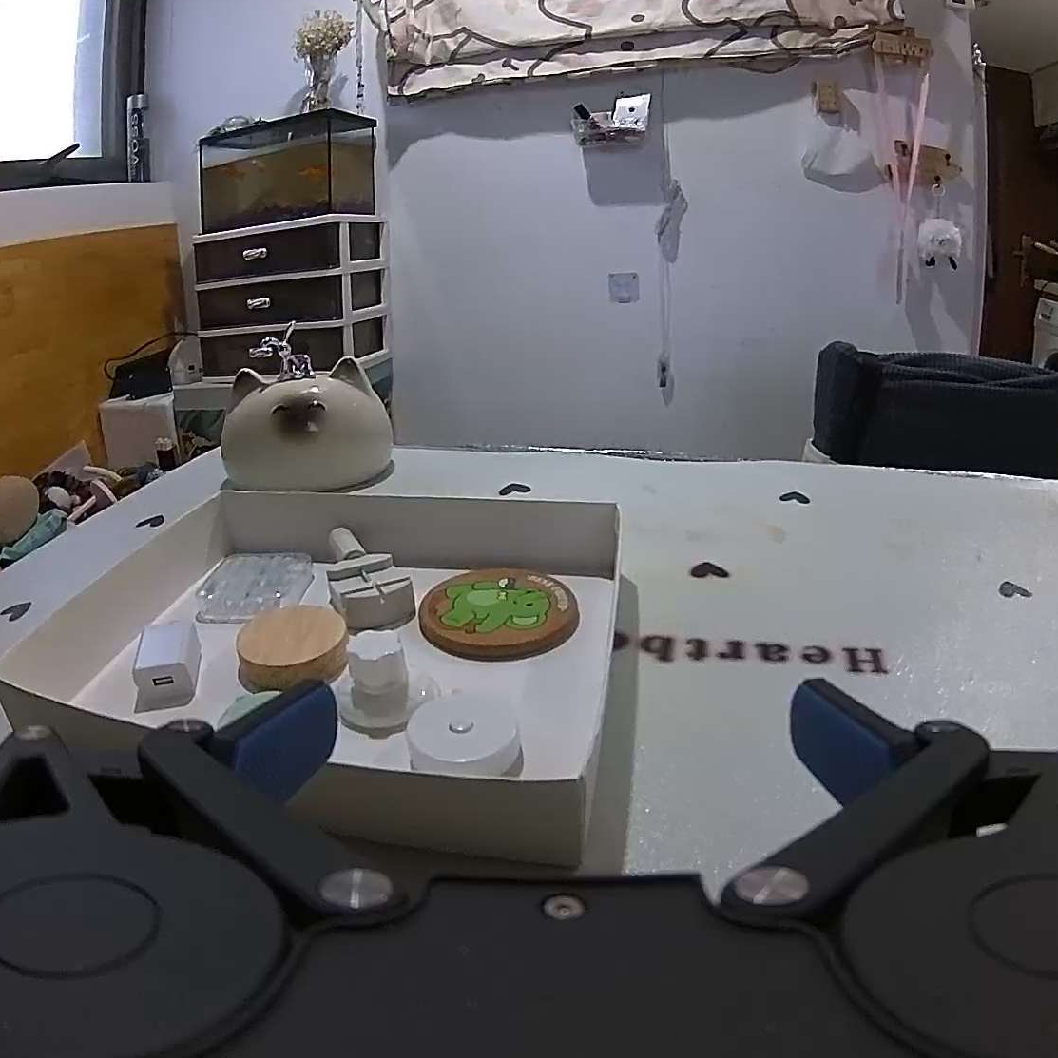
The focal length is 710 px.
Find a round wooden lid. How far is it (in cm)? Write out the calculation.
Pixel: (483, 615)
Edge pixels: (418, 614), (578, 614)
Span in pixels = 578 - 418 = 160 px
Actual span ≈ 9.8 cm
Distance = focal length × actual span / span in pixels = 710 × 9.8 / 160 = 43.5 cm
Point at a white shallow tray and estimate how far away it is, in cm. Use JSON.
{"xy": [66, 680], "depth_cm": 33.5}
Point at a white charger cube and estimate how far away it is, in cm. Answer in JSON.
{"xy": [165, 666], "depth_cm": 34.1}
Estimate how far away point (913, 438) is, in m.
0.810
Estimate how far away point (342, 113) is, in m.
1.081
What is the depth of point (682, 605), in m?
0.456
